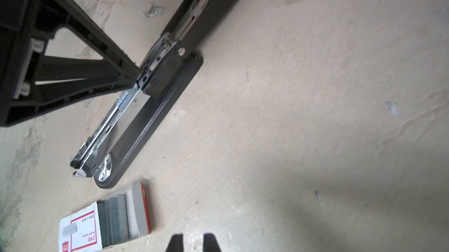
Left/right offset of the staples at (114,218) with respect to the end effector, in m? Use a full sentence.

Centering the tool tip on the staples at (114,218) calls for a sideways translation of 0.065 metres left.

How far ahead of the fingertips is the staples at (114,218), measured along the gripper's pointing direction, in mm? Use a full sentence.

For the fingertips to be even with the staples at (114,218), the arm must advance 74 millimetres.

